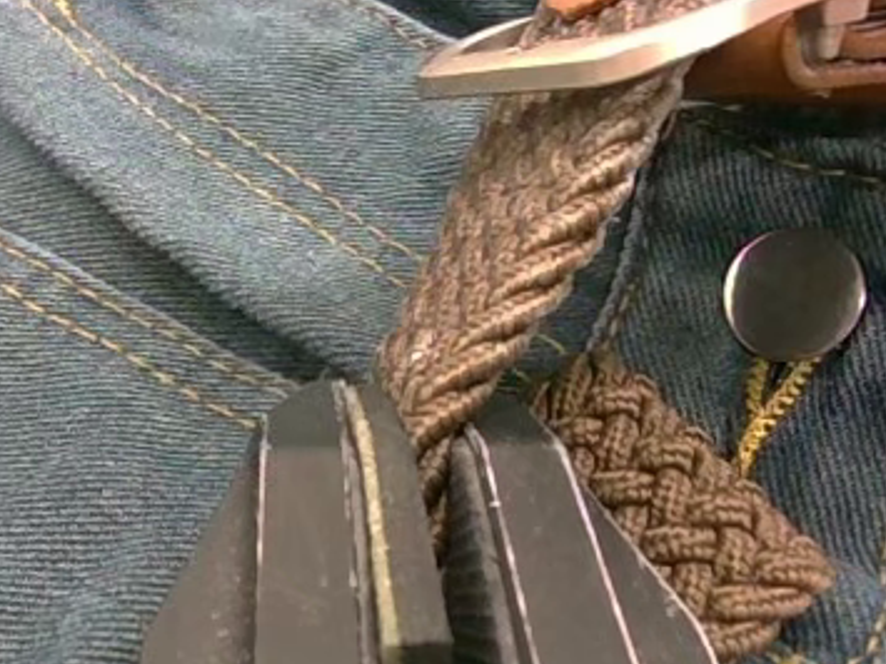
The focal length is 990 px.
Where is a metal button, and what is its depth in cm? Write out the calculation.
Location: (797, 285)
Edges: (725, 295), (864, 295)
Size in the image = 864 - 725 = 139 px
Real size ≈ 1.4 cm
Distance from the camera = focal length · real size / size in the image = 990 · 1.4 / 139 = 10.0 cm
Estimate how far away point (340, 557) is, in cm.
6.5
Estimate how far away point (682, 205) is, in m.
0.116
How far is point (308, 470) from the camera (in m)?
0.072
